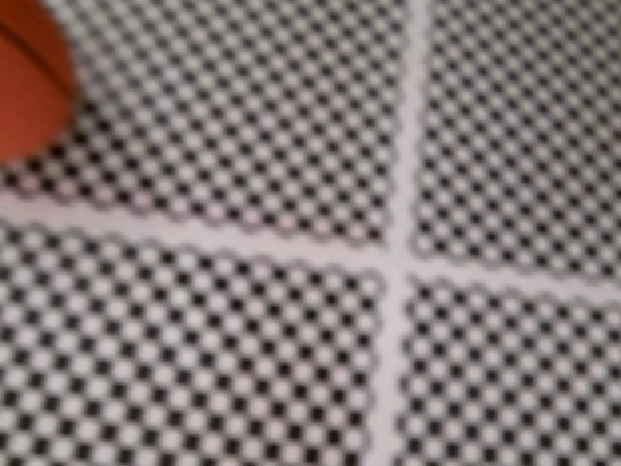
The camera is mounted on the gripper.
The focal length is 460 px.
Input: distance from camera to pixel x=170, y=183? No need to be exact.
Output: 169mm
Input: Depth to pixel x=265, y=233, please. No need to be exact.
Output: 164mm
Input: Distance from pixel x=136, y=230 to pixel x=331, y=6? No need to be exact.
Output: 113mm
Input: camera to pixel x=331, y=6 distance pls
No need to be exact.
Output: 189mm
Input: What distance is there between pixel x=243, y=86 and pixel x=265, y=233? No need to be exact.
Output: 56mm
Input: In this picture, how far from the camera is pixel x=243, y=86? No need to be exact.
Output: 178mm
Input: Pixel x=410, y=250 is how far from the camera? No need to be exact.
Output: 164mm
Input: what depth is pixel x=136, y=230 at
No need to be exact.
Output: 162mm
